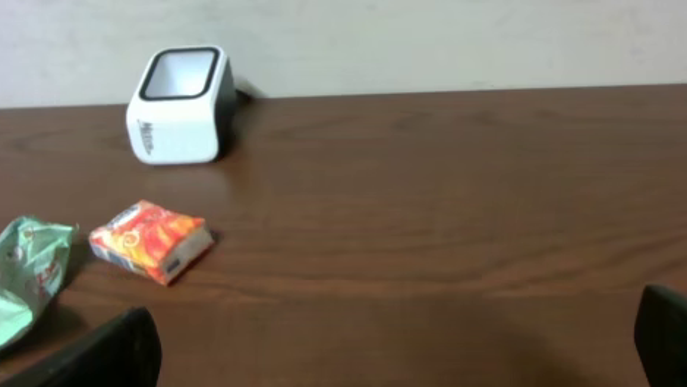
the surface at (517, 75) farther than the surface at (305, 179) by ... 12cm.
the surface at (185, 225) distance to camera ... 36cm.
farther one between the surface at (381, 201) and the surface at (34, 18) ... The surface at (34, 18).
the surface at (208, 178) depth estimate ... 47cm.
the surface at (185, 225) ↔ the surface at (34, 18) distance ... 42cm.
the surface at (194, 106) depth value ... 47cm.
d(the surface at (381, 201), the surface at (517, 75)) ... 29cm.
